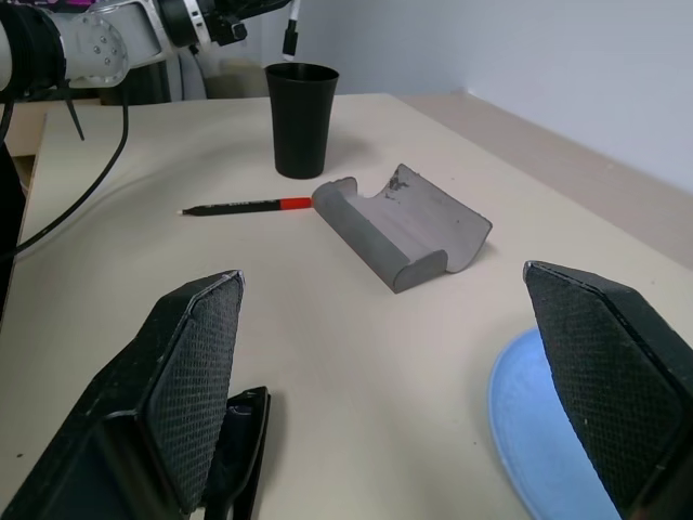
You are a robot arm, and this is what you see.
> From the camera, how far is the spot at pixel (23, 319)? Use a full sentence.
Along the camera's viewing axis, the spot at pixel (23, 319) is 302mm out.
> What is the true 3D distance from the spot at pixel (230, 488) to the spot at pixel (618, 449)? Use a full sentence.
As the crow flies, the spot at pixel (230, 488) to the spot at pixel (618, 449) is 181mm.
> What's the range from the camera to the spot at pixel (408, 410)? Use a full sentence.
Measured from the camera, the spot at pixel (408, 410) is 267mm away.
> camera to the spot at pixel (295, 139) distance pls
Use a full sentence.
The spot at pixel (295, 139) sits 490mm from the camera.
